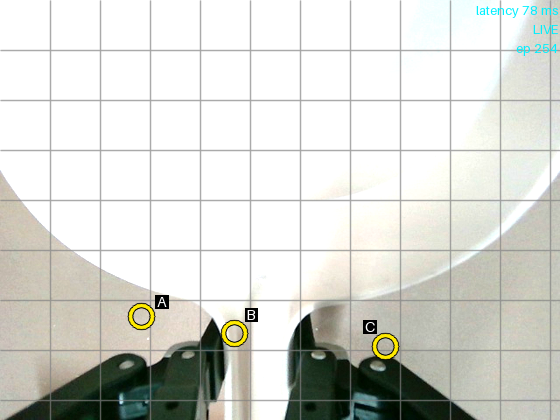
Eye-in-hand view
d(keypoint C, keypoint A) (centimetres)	15.9
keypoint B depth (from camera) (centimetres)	12.7
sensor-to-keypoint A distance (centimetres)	22.3
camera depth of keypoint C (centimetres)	21.0
